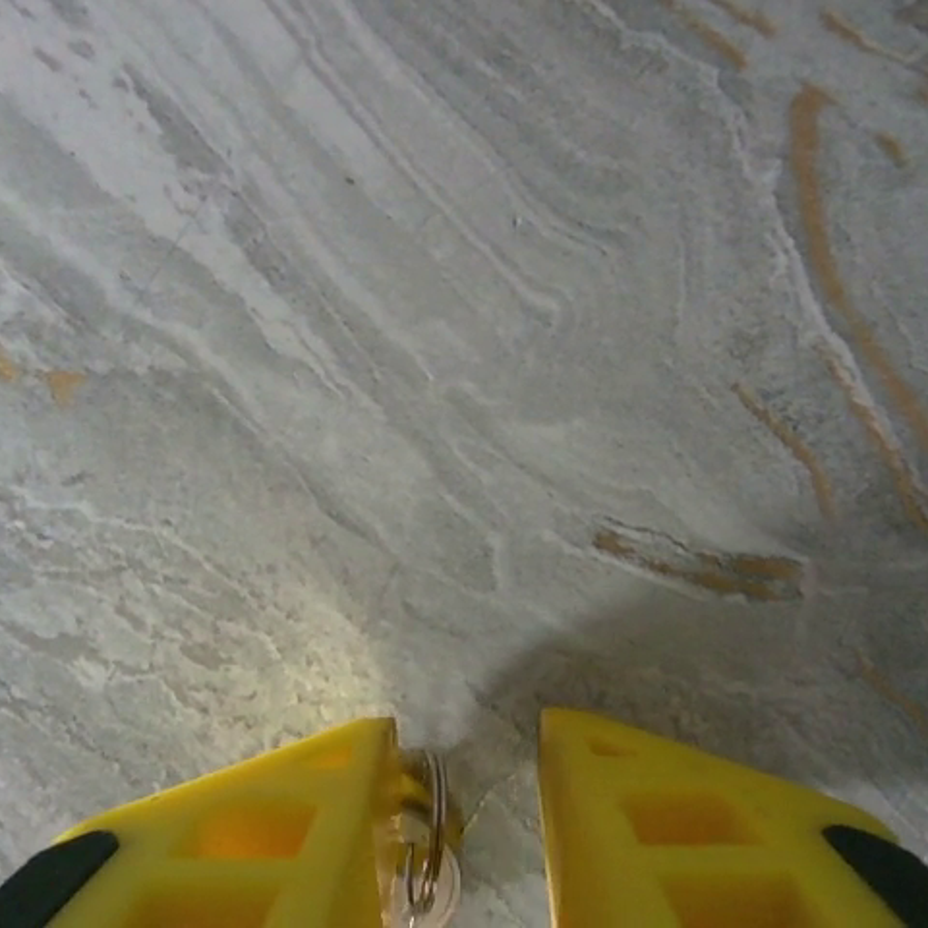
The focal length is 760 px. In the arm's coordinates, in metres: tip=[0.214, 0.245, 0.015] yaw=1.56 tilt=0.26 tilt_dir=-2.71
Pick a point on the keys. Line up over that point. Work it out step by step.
Keys: at (418, 865)
Spot straight below the gripper: (472, 743)
Gap right in the picture: about -0.008 m
Gap up in the picture: about -0.017 m
Picture right, in the arm's axes = (cos(yaw), sin(yaw)) = (cos(1.56), sin(1.56)) = (0.011, 1.000)
Picture up, in the arm's axes = (-sin(yaw), cos(yaw)) = (-1.000, 0.011)
Move = gap right * picture right + gap up * picture up = -0.008 * (0.011, 1.000) + (-0.017) * (-1.000, 0.011) = (0.017, -0.008) m
New position = tip + move = (0.214, 0.245) + (0.017, -0.008) = (0.231, 0.237) m
Distance to move = sqrt(0.017^2 + (-0.008)^2) = 0.019 m
Lined up before the move (within 0.02 m)? 0.019 < 0.02, so yes
